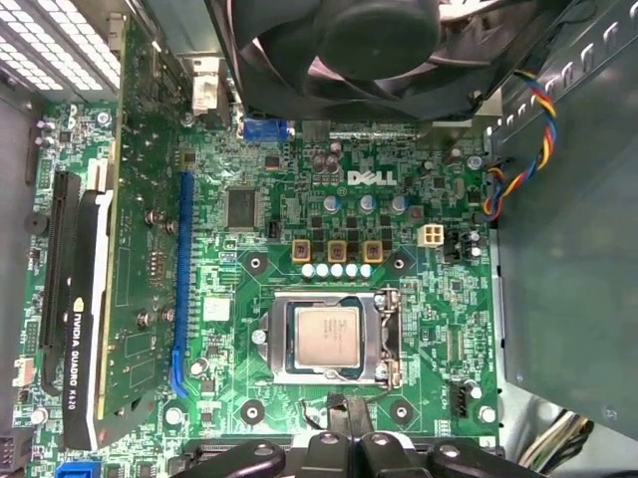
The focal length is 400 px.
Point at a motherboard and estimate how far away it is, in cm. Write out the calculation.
Position in the image: (289, 276)
Edge pixels: (30, 250), (488, 250)
Apparent size = 488 − 30 = 458 px
Real size ≈ 24.2 cm
Depth = focal length × real size / apparent size = 400 × 24.2 / 458 = 21.1 cm
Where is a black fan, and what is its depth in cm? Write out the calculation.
Position in the image: (346, 60)
Edge pixels: (228, 60), (520, 60)
Apparent size = 520 − 228 = 292 px
Real size ≈ 9.2 cm
Depth = focal length × real size / apparent size = 400 × 9.2 / 292 = 12.6 cm
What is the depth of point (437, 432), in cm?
19.8
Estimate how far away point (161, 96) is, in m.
0.18
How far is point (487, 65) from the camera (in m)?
0.13
